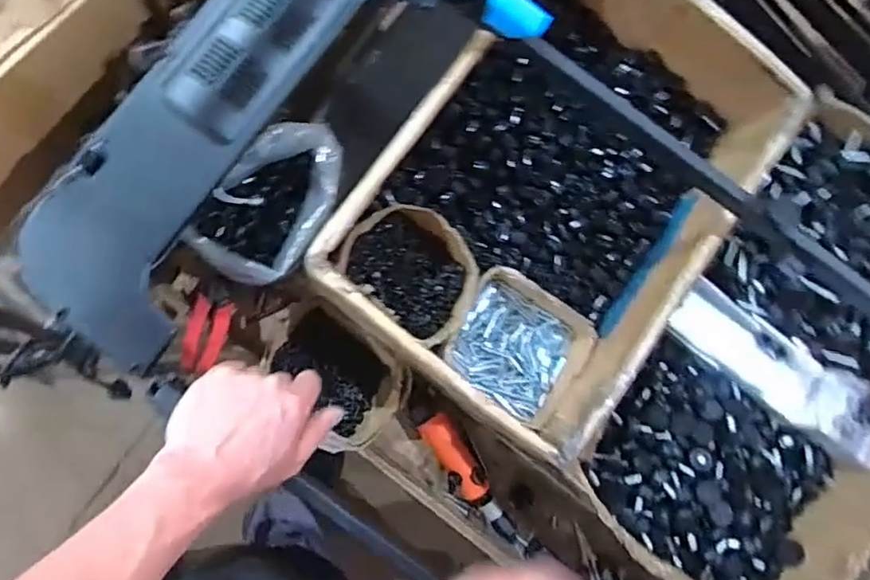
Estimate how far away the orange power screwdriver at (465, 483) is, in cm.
77.2
